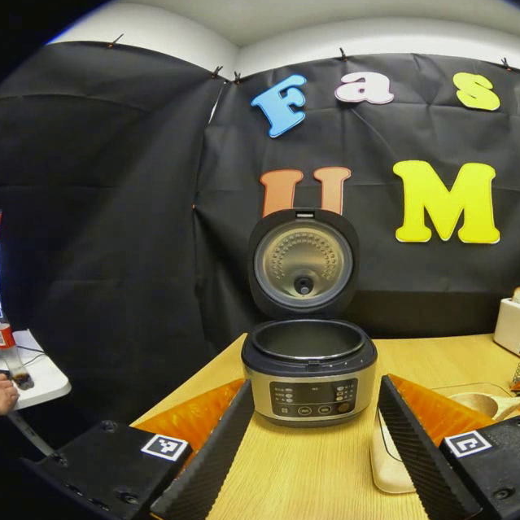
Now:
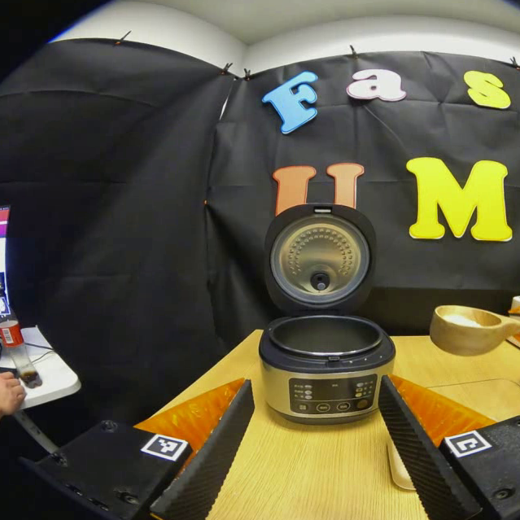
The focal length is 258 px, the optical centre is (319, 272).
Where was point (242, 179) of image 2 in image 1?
[230, 183]
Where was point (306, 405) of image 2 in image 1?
[288, 408]
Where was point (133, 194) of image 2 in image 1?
[123, 199]
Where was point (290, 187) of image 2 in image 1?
[277, 191]
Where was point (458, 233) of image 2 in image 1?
[445, 236]
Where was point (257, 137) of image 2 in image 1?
[245, 141]
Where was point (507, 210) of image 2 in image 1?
[494, 212]
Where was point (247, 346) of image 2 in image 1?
[234, 350]
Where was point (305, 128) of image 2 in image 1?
[293, 132]
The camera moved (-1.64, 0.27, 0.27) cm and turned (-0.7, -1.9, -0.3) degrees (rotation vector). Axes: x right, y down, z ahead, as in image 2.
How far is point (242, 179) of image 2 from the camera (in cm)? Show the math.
Same point in image 1: (230, 183)
Lens distortion: too large to triangulate
Estimated depth: about 86.0 cm
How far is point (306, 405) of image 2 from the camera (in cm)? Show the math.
Same point in image 1: (288, 408)
Lens distortion: too large to triangulate
Estimated depth: about 31.8 cm
